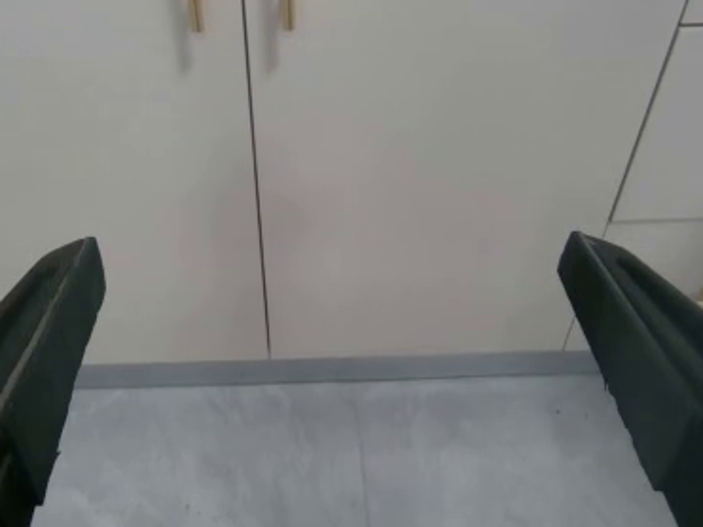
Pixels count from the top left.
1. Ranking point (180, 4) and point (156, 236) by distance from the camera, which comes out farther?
point (156, 236)
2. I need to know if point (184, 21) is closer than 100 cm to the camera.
yep
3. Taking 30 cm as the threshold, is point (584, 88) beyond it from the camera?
yep
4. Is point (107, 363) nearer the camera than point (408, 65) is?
nope
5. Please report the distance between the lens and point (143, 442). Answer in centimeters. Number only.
89.3
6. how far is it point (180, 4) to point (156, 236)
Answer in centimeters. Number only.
27.3
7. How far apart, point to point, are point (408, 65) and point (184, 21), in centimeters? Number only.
22.1
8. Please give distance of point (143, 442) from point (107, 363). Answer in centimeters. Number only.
13.9
